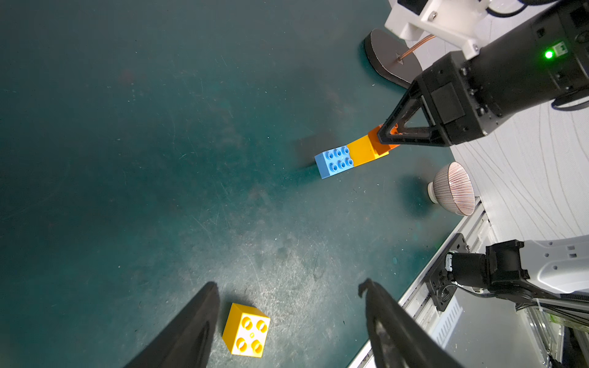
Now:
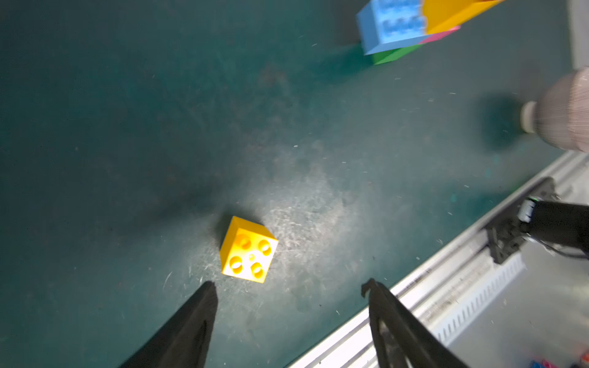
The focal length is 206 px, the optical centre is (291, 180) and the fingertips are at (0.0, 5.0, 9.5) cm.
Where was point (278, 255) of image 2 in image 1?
[269, 332]
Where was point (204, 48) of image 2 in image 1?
[212, 181]
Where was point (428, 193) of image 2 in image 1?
[376, 260]
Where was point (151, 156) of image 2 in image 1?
[172, 263]
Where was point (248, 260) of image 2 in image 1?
[250, 338]
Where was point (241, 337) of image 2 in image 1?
out of view
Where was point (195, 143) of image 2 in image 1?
[204, 248]
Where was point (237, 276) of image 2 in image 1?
[242, 354]
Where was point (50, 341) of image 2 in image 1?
out of view
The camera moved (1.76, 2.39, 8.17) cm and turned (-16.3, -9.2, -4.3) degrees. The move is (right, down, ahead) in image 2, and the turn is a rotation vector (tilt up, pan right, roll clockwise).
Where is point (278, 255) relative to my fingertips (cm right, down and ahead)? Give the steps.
In image 1: (269, 332)
Lens distortion: small
With the camera's turn undone = (269, 332) rotated by (16.3, 9.2, 4.3) degrees = (295, 254)
Disparity in x = 295 - 278 = 17 px
Pixels from centre = 295 - 291 = 4 px
Depth = (focal length * move right - pixels from centre * move ahead) / disparity = (206 * 1.76 - 4 * 8.17) / 17 = (362.56 - 32.68) / 17 = 329.88 / 17 = 19.4 cm
Right of the camera ~ -1.2 cm
Down from the camera ~ 6.6 cm
Offset = (right, down, depth) - fingertips = (-1.2, 6.6, 19.4) - (0.0, 5.0, 9.5) = (-1.2, 1.6, 9.9) cm
Between the fingers? no
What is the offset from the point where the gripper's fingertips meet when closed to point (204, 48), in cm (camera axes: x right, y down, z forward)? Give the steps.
In image 1: (212, 181)
Lens distortion: small, but non-square pixels can throw off triangulation
Depth ~ 16.3 cm
Right of the camera ~ -6.9 cm
Down from the camera ~ -9.8 cm
Offset = (right, down, depth) - fingertips = (-6.9, -9.8, 16.3) - (0.0, 5.0, 9.5) = (-6.9, -14.8, 6.8) cm
Between the fingers? no
